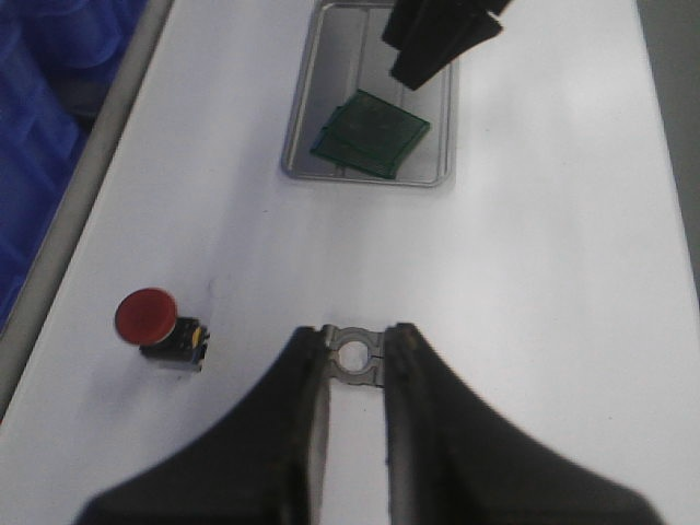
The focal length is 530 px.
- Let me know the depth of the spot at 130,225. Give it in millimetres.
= 457
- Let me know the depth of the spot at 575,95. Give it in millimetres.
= 490
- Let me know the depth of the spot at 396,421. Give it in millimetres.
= 104
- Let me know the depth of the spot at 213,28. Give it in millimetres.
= 570
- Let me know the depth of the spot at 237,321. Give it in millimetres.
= 408
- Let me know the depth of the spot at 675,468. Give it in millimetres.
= 339
